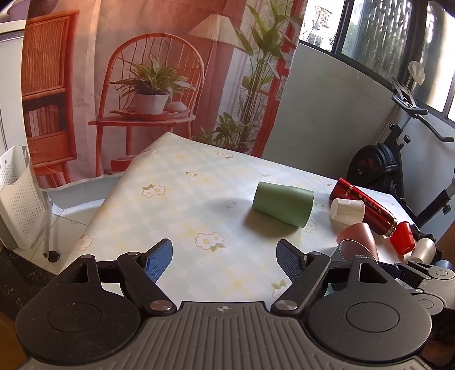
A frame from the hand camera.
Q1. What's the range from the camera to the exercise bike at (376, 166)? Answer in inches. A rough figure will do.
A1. 45in

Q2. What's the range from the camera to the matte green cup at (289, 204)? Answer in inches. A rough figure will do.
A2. 14in

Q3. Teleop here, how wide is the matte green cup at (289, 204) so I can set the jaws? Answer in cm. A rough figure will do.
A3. 6cm

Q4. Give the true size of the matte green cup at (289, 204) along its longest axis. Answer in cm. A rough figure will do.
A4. 10cm

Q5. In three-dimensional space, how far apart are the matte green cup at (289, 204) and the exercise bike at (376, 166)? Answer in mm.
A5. 1211mm

